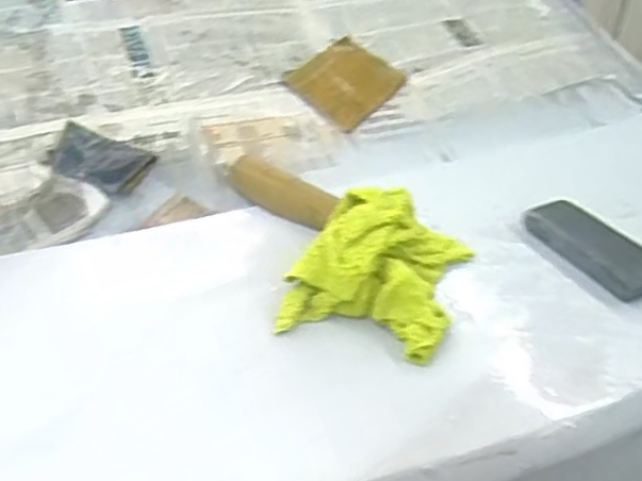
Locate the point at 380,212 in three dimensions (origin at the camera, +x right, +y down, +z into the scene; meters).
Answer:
(0.055, -0.026, 0.610)

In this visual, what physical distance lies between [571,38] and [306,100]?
50.4cm

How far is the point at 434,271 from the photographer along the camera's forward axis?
0.646 metres

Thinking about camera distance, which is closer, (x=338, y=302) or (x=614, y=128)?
(x=338, y=302)

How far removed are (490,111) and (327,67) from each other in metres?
0.225

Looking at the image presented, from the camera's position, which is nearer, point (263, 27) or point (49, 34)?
point (49, 34)

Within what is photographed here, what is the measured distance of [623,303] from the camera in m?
0.617

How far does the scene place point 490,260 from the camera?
2.209 ft

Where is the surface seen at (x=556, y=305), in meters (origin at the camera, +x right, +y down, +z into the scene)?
(0.220, 0.061, 0.619)

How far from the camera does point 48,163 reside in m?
0.691

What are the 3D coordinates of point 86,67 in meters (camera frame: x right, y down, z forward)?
(-0.279, -0.206, 0.774)

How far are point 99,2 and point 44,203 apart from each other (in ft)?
0.993

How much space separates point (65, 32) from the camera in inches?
31.33

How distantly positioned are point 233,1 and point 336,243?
18.34 inches

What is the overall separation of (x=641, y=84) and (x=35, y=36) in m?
0.878

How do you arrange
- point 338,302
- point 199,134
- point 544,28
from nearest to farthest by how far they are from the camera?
point 338,302 → point 199,134 → point 544,28

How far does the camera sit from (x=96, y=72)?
775 millimetres

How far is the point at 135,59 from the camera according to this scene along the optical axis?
80.0 centimetres

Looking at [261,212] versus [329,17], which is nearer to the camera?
[261,212]

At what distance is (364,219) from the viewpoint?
594mm

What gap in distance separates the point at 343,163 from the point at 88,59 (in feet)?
1.083

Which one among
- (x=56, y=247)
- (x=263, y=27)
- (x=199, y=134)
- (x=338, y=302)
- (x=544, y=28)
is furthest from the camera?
(x=544, y=28)

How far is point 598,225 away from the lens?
69.3cm
